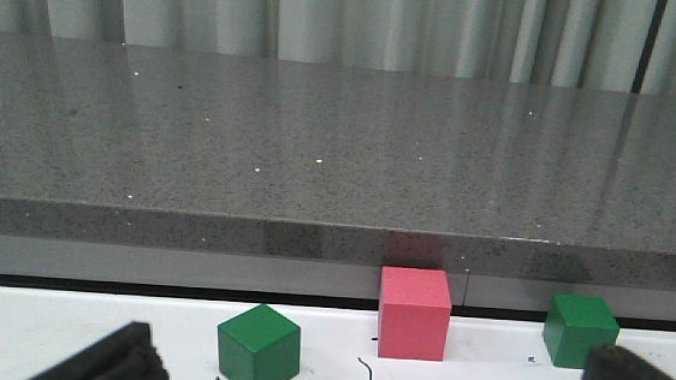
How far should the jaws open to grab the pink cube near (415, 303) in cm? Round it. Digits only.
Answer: 6
